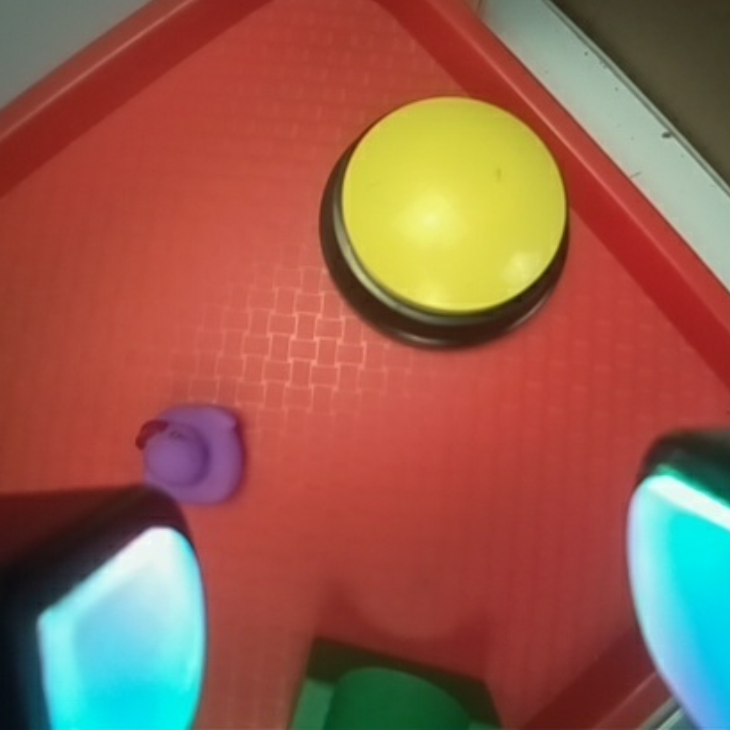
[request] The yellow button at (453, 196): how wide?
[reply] about 2.7 inches
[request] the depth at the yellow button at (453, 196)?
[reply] about 6.9 inches
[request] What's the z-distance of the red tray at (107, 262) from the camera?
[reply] about 8.1 inches
